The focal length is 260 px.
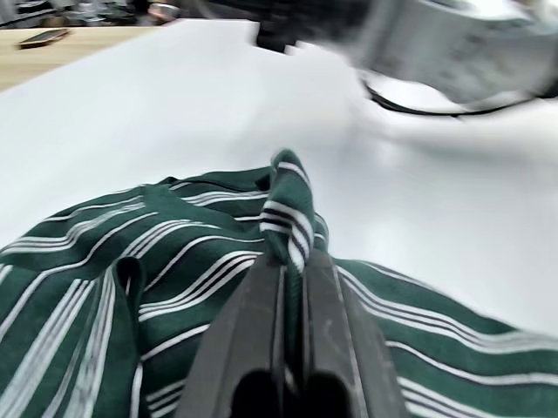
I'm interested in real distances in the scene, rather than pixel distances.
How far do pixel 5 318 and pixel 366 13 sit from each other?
0.247 m

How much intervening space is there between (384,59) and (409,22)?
0.026 metres

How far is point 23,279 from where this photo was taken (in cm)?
9.8

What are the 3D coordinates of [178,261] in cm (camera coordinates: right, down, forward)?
(-4.1, 1.4, 10.2)

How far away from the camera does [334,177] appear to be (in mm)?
217

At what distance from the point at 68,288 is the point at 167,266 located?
3.6cm

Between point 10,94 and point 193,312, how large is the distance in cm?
46.4

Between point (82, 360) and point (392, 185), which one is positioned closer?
point (82, 360)

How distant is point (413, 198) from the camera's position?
0.199 meters

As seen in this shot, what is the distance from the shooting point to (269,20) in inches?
7.09

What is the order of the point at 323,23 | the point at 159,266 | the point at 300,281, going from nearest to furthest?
the point at 300,281, the point at 159,266, the point at 323,23

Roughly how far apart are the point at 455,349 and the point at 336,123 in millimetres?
246

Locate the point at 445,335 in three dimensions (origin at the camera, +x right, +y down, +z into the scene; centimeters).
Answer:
(5.5, 3.8, 9.1)

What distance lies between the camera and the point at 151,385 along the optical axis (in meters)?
0.076

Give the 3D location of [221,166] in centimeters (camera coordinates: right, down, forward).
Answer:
(-5.5, -5.2, 23.1)

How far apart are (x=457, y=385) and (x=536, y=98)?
0.823 feet

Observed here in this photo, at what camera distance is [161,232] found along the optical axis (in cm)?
11.2

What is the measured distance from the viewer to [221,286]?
0.095 meters

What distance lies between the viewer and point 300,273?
0.225ft

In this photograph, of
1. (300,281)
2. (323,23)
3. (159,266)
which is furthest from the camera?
(323,23)

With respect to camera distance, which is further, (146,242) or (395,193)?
(395,193)

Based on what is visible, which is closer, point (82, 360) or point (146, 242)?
point (82, 360)

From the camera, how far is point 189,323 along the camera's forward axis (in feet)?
0.286
